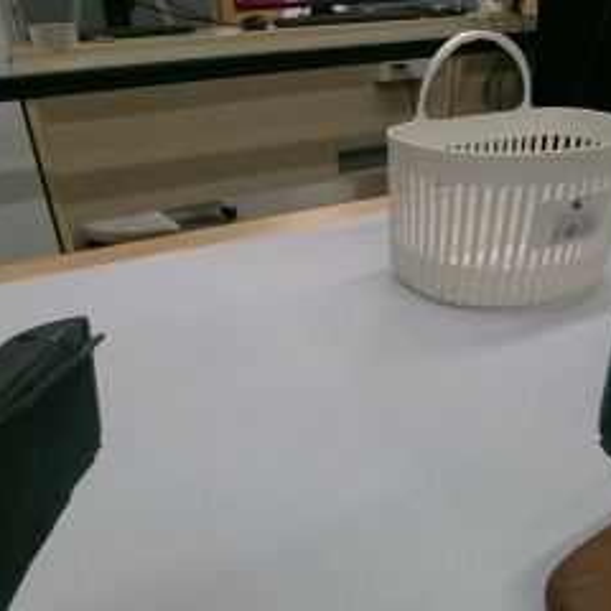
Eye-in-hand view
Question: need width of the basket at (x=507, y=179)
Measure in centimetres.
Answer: 15.7 centimetres

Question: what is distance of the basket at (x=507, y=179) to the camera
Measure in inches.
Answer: That's 11.9 inches.

